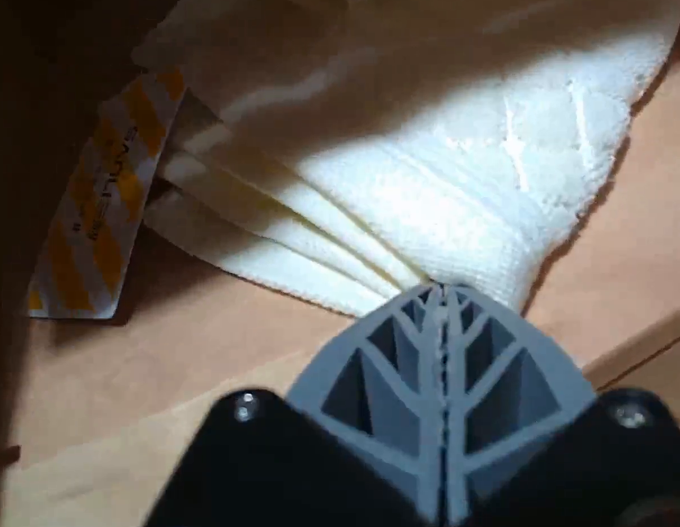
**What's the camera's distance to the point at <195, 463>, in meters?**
0.079 meters or so.

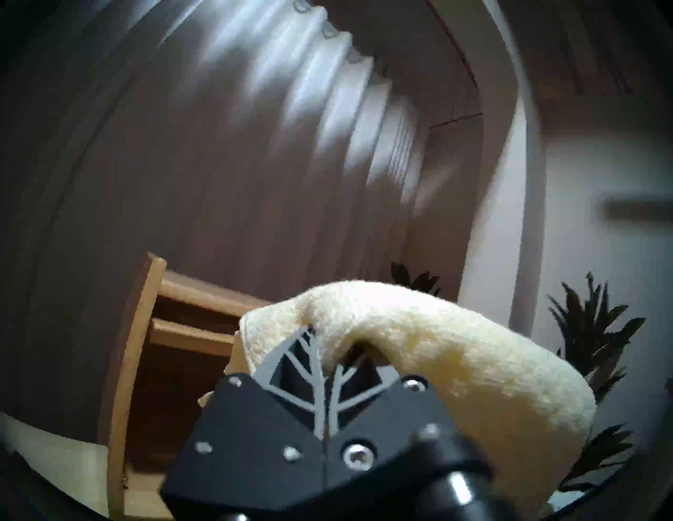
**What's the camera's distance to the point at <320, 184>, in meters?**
1.439 meters or so.

